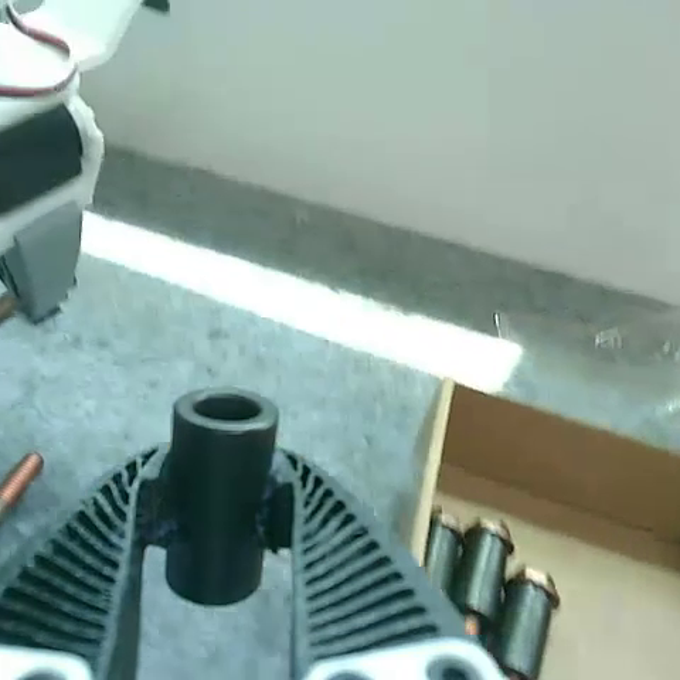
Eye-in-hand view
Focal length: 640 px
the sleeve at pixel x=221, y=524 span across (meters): 0.020
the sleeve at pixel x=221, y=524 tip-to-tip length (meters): 0.040
